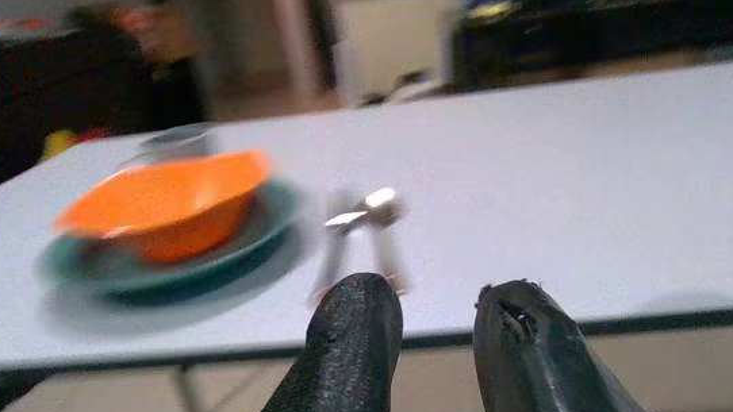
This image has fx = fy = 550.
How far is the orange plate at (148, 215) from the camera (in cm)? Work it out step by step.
Physical size ≈ 14.9 cm
Endpoints: (59, 230), (249, 199)
Size in pixels = √((249 - 59)² + (230 - 199)²) = 193 px
Distance from the camera = focal length × physical size / size in pixels = 550 × 14.9 / 193 = 42.5 cm
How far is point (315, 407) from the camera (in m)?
0.062
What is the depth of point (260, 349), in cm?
35.8
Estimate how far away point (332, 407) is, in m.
0.062
